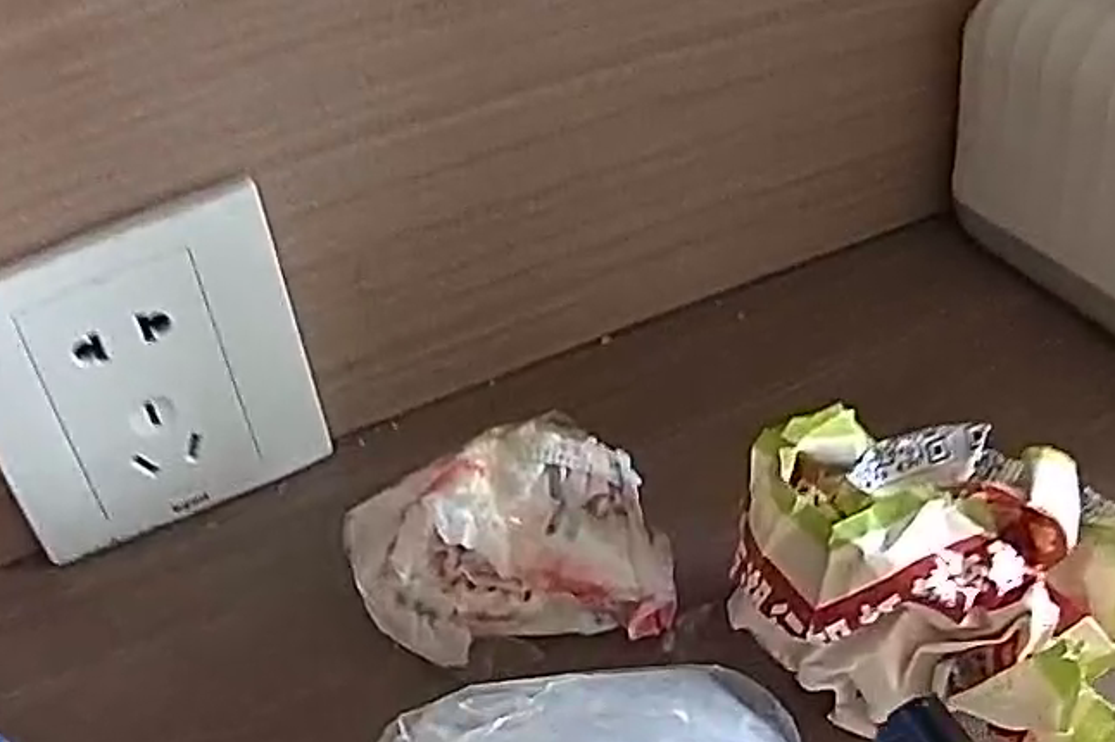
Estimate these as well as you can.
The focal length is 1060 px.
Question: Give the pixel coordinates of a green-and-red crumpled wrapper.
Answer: (946, 575)

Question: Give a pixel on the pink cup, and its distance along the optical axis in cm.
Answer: I can't answer that: there isn't a pink cup in the photo.

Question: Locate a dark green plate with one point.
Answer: I can't see the dark green plate here.

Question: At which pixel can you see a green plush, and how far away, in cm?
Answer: This photo doesn't show any green plush.

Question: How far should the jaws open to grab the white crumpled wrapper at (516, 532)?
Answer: That'd be about 4.5 centimetres.

